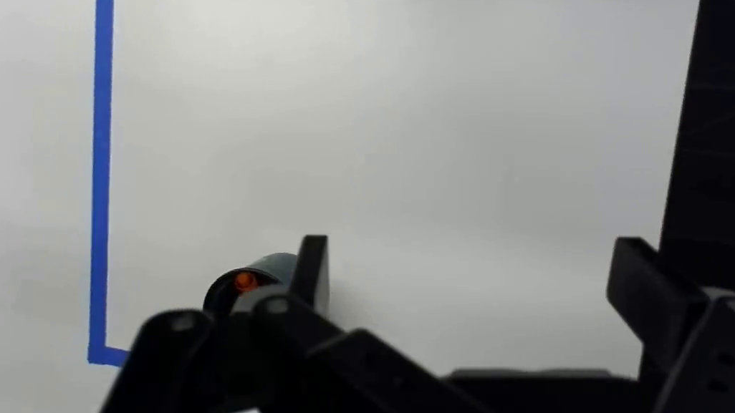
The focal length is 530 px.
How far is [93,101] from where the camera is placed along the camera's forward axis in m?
0.615

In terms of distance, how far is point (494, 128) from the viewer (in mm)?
519

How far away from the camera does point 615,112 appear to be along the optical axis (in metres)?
0.492

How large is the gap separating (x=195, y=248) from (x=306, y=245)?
50.3 cm

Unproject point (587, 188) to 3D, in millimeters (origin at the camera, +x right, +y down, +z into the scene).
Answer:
(213, -17, 508)

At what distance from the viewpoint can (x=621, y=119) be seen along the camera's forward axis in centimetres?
49.2

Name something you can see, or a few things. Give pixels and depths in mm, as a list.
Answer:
- mug (278,265): 528 mm

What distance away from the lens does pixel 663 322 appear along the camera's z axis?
0.431 ft

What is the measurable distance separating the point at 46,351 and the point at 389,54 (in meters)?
0.580

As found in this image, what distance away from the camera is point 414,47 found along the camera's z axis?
1.718 ft

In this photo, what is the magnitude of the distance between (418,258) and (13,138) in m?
0.519

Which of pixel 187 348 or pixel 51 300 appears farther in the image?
pixel 51 300

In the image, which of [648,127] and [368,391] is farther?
[648,127]

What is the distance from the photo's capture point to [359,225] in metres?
0.566

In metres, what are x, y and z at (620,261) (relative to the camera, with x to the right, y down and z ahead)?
(0.074, 0.016, 0.155)

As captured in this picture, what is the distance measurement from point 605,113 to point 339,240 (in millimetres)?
295

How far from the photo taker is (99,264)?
64.9 centimetres

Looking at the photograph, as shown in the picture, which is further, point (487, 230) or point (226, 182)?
point (226, 182)
